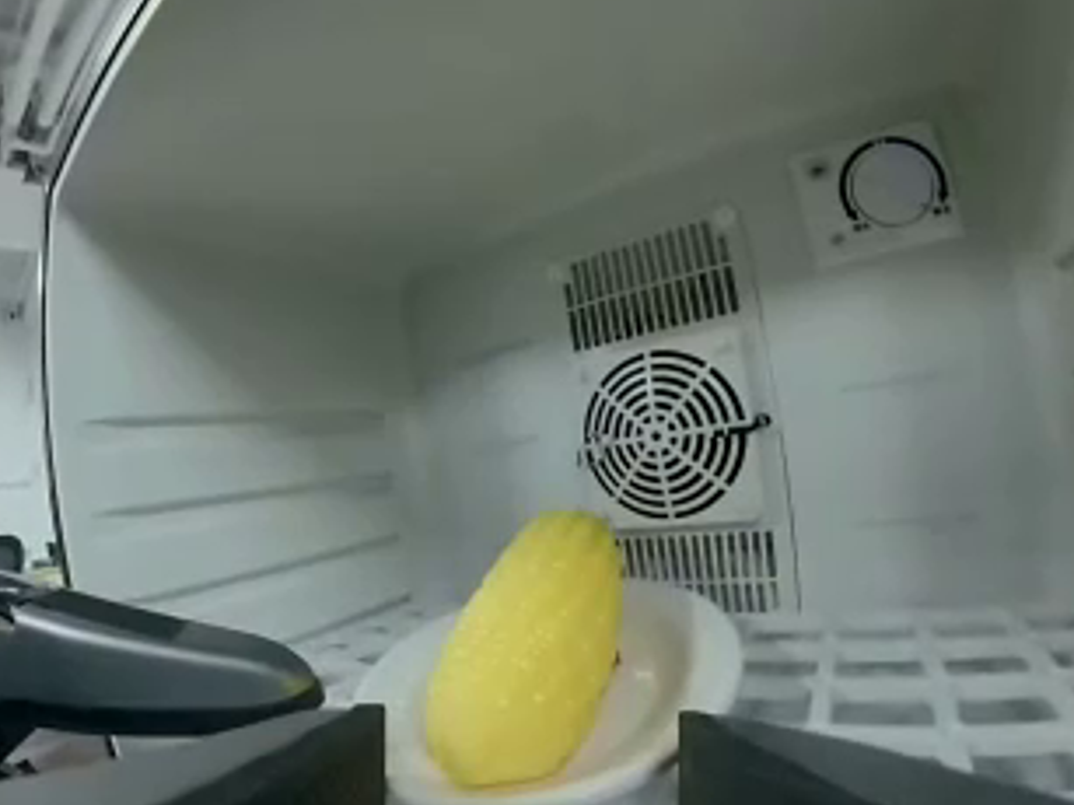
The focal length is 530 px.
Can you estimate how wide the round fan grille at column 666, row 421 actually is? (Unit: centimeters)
7.9 cm
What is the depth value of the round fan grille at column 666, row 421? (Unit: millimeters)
247 mm
